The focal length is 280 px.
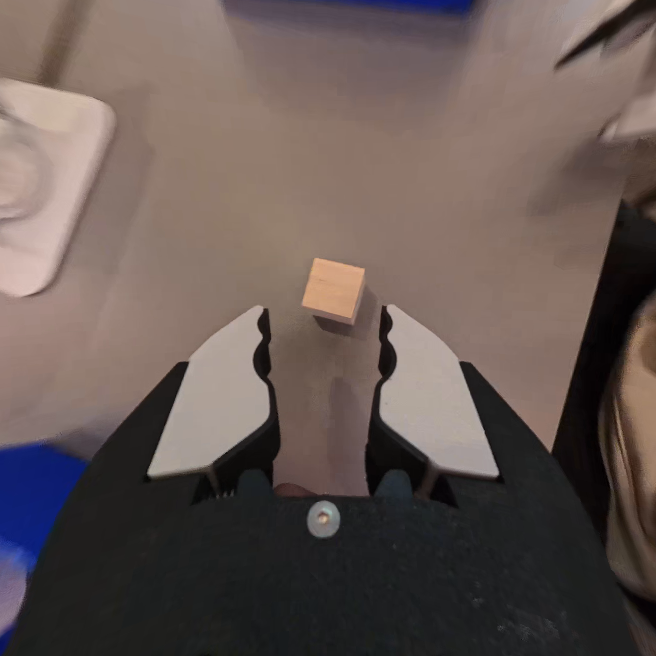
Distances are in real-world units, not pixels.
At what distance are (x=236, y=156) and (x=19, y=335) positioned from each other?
290mm

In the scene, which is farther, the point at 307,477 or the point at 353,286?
the point at 307,477

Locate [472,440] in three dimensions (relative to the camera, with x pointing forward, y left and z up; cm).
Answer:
(6.6, -3.5, -2.7)

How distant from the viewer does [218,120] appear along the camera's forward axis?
10.95 inches

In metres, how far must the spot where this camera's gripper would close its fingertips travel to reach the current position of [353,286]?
0.066

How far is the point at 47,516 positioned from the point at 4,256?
279mm

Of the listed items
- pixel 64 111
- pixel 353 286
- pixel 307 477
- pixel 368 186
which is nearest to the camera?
pixel 353 286

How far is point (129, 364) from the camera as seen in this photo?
0.264 metres

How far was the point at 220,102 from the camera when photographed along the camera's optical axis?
280 millimetres

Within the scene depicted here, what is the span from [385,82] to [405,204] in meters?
0.123

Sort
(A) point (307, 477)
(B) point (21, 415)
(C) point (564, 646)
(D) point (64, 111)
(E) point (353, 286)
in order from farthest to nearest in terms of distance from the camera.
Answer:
1. (D) point (64, 111)
2. (B) point (21, 415)
3. (A) point (307, 477)
4. (E) point (353, 286)
5. (C) point (564, 646)

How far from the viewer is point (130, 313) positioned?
0.269 meters

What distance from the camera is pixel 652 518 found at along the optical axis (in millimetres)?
276

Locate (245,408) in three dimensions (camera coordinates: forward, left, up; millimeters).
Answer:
(74, 22, -22)

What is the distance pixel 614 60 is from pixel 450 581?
39.3 centimetres

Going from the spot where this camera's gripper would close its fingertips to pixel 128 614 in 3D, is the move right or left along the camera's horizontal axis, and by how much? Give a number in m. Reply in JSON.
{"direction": "left", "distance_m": 0.027}

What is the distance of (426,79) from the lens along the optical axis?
0.828 ft

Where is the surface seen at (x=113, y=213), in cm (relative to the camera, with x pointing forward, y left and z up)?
(28.4, 22.1, 11.8)

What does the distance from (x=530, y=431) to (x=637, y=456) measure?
35.9 centimetres

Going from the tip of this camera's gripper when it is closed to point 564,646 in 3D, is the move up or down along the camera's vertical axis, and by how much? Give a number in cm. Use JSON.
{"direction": "down", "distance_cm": 5.2}

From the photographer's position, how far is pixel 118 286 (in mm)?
275

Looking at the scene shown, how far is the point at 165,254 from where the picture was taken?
0.890ft

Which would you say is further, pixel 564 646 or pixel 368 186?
pixel 368 186

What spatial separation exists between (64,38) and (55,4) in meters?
0.050

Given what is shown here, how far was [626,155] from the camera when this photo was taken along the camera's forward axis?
0.728ft

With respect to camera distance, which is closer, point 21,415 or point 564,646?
point 564,646

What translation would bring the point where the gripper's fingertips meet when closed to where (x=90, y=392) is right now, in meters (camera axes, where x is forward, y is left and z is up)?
(0.123, 0.229, -0.071)
